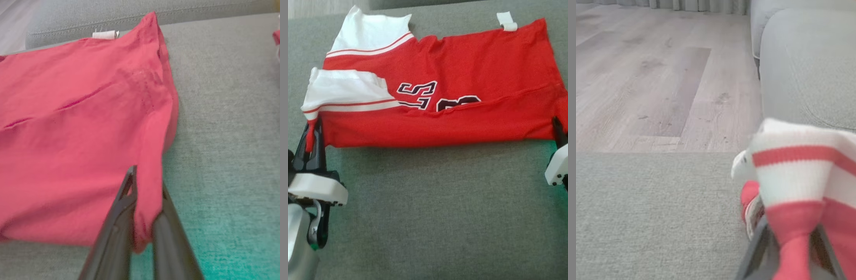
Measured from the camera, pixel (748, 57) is 210 centimetres away.
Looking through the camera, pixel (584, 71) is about 180 centimetres away.
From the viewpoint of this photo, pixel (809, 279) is 7 centimetres away.
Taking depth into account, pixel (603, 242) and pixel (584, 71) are 170 centimetres apart.
